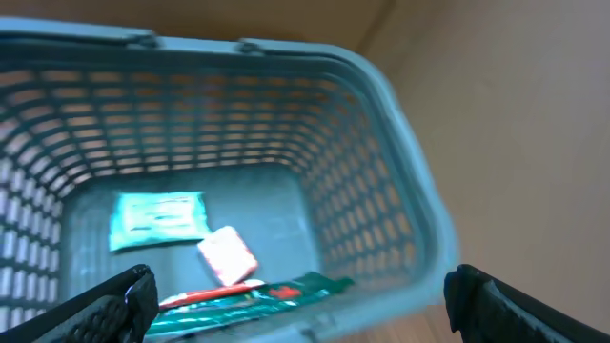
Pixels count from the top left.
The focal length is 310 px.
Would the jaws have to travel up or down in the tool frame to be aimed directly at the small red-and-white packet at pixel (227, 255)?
down
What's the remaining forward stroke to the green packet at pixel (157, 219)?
approximately 28.6 centimeters
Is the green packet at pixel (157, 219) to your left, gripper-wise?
yes
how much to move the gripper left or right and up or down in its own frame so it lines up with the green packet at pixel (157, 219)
left by 20.7 centimeters, down by 17.7 centimeters
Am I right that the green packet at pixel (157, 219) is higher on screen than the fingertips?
yes
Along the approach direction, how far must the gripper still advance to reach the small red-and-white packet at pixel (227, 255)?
approximately 27.5 centimeters
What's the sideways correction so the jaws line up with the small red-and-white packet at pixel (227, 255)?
left by 11.3 centimeters
